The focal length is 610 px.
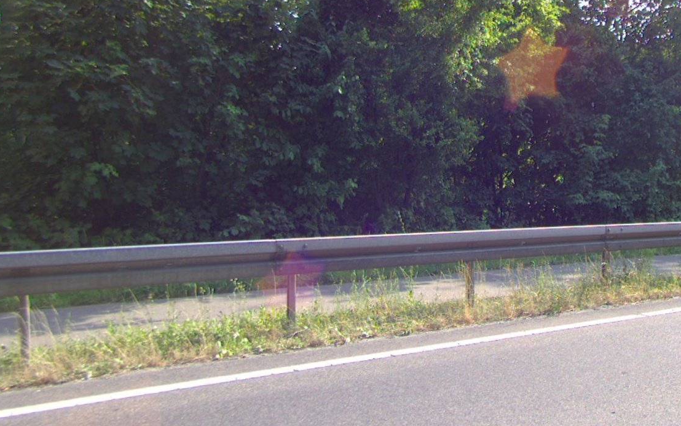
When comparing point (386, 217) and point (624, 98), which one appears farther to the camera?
point (624, 98)

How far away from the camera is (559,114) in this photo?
14828mm

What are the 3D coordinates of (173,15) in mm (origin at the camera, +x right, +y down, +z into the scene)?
(-2162, -2495, 8218)

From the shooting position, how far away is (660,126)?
12152mm

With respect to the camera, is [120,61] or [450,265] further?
[450,265]

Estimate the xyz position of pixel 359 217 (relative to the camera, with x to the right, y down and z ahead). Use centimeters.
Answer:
(34, 7, 1062)

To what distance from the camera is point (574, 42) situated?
13095 millimetres

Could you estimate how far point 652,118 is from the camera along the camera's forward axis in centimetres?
1227

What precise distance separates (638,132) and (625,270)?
6.33 m

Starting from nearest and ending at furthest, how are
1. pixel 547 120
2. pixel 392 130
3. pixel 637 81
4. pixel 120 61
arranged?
pixel 120 61, pixel 392 130, pixel 637 81, pixel 547 120

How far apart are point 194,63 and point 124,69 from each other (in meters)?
0.88

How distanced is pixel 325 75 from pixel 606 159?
6.86 metres

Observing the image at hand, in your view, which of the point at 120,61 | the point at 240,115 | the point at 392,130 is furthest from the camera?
the point at 392,130

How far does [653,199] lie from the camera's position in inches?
488

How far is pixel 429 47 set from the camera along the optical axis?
9460 millimetres

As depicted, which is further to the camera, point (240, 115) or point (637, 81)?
point (637, 81)

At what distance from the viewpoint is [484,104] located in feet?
42.7

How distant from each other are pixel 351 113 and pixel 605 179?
658 cm

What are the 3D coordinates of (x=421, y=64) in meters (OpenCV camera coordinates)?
(1.32, -2.32, 9.66)

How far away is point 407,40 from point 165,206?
4817mm

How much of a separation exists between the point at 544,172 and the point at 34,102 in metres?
12.1

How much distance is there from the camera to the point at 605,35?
42.1 feet

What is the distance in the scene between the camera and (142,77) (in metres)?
8.30
